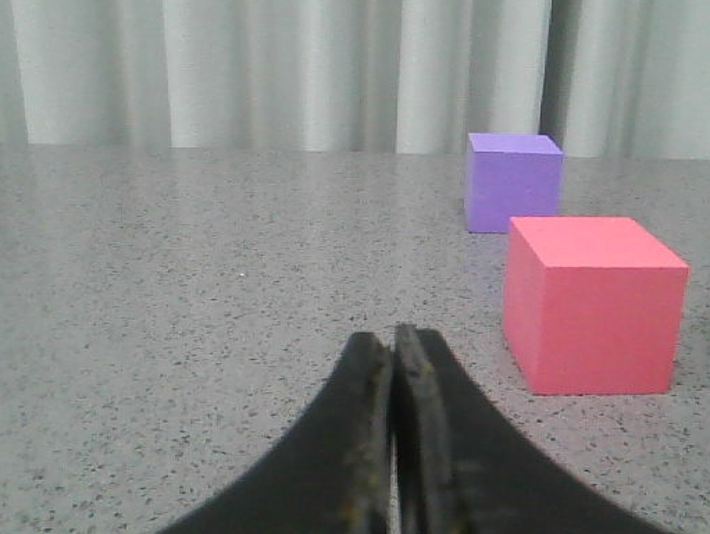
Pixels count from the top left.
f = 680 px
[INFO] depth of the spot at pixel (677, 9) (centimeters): 66.2
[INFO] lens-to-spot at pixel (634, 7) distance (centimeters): 66.2
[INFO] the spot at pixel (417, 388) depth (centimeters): 9.5
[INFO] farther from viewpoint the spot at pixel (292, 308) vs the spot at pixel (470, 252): spot at pixel (470, 252)
